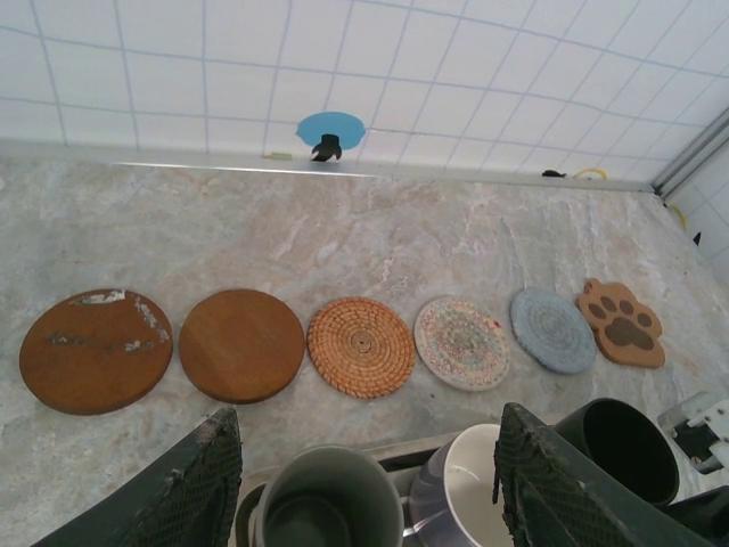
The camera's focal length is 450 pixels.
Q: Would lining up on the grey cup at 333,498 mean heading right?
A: no
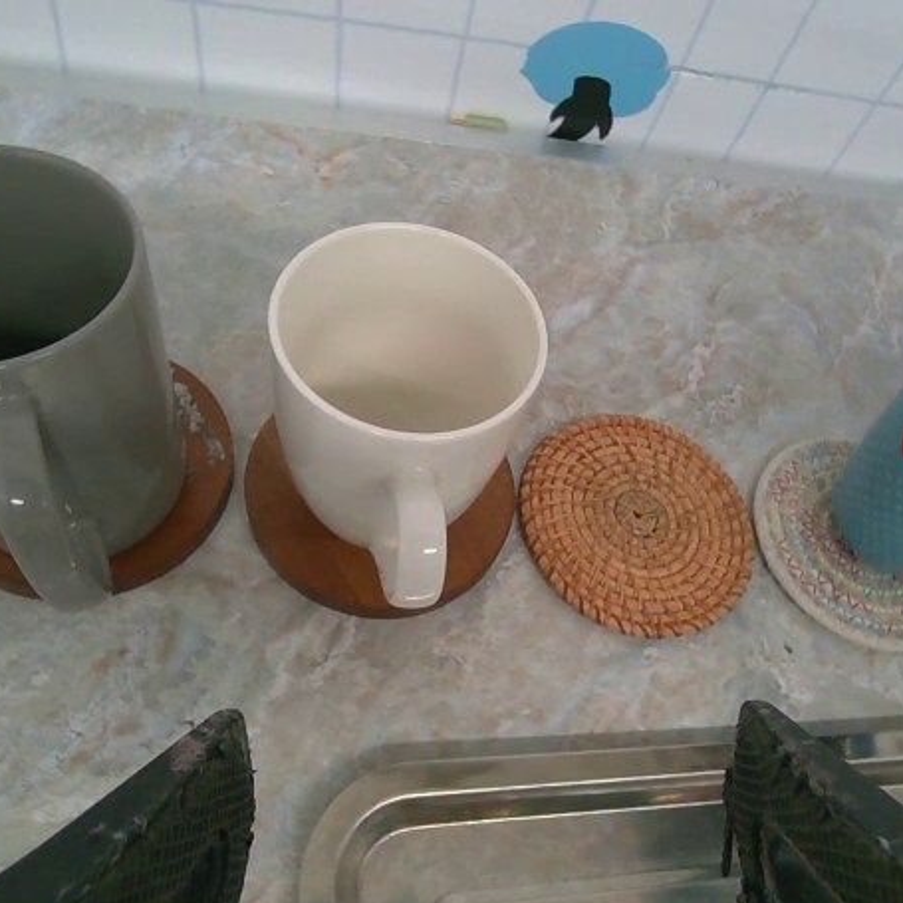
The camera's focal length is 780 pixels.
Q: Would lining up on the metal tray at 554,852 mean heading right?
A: yes
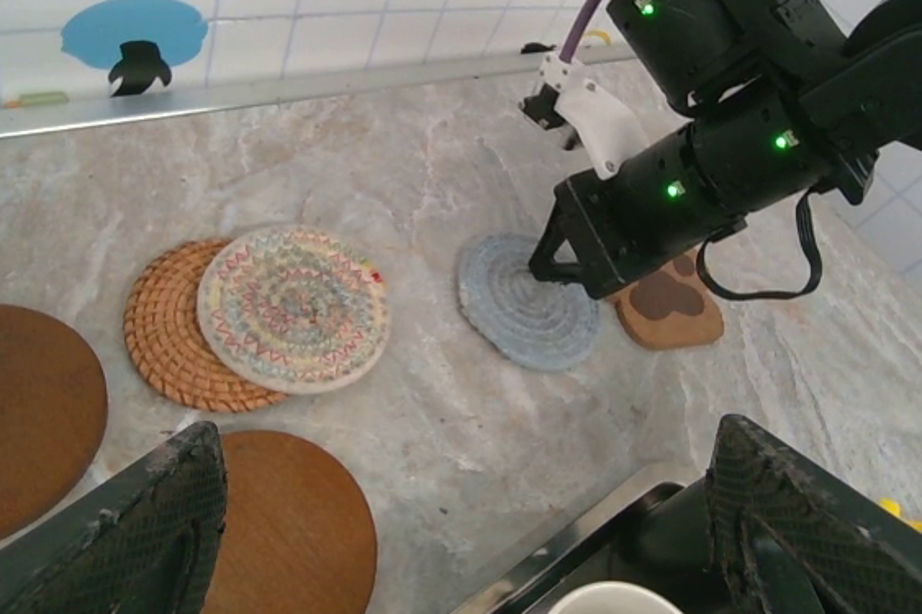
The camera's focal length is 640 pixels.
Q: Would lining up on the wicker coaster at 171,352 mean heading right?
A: no
